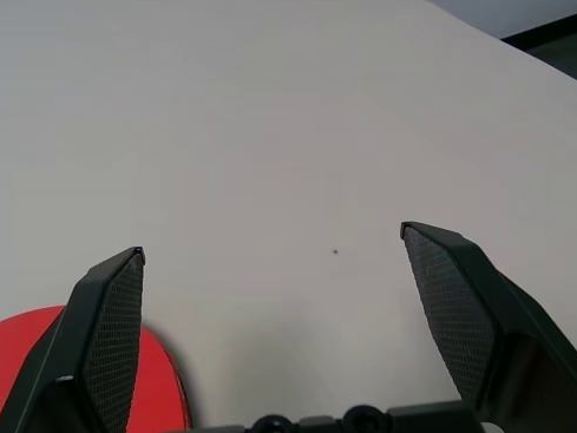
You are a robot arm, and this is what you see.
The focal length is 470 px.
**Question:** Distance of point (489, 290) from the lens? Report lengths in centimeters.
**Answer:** about 9.3 cm

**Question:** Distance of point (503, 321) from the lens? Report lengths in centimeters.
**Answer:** about 8.5 cm

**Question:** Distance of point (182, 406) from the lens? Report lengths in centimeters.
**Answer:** about 18.1 cm

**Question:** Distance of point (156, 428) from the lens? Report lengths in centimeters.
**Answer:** about 17.8 cm

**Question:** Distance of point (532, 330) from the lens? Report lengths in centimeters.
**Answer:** about 8.3 cm

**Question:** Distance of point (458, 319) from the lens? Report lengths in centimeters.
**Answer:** about 10.0 cm

